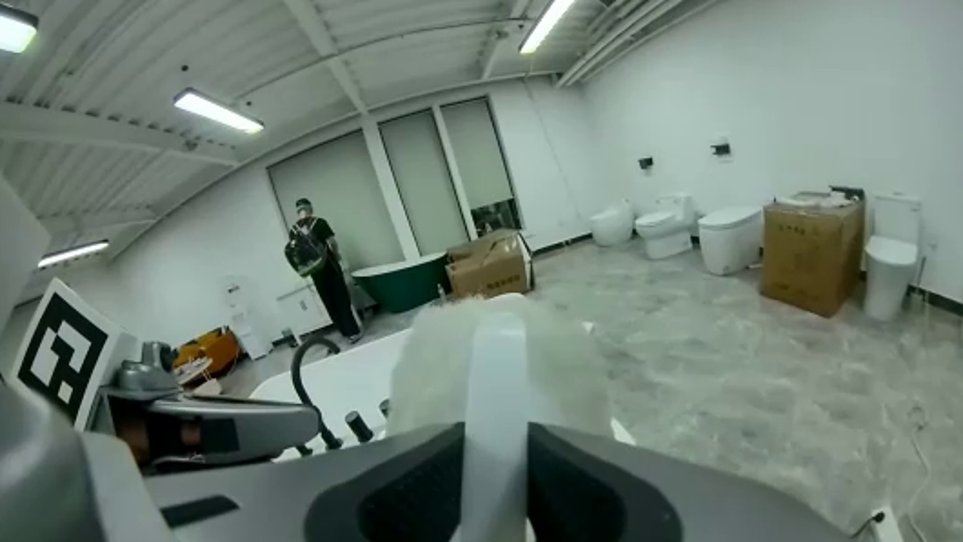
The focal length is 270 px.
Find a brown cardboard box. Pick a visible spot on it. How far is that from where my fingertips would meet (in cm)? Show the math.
Where the fingertips would meet: at (482, 417), depth ≈ 10.7 cm
Brown cardboard box: at (487, 268), depth ≈ 265.0 cm
Ahead = object depth - fingertip depth = 265.0 - 10.7 = 254.3 cm
Right of the fingertips ≈ -10.9 cm
Down from the fingertips ≈ -25.3 cm
Distance = sqrt(ahead^2 + right^2 + down^2) = sqrt(254.3^2 + (-10.9)^2 + (-25.3)^2) = 255.8 cm
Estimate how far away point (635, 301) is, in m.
2.088
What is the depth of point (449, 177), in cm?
378.8
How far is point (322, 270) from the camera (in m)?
2.822
